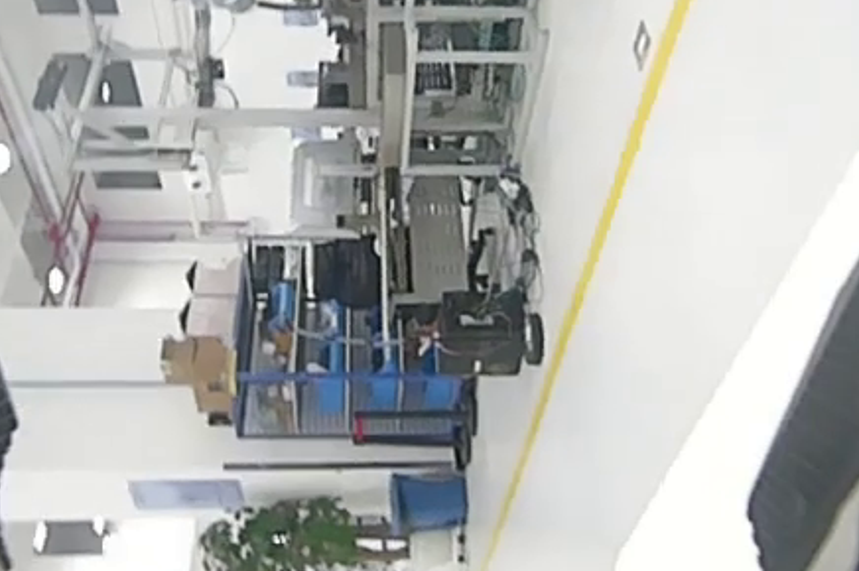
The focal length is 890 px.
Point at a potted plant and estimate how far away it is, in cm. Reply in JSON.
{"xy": [284, 540], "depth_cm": 600.1}
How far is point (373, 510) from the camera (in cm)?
624.9
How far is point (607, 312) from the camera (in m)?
3.12
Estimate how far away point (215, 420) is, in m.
6.04
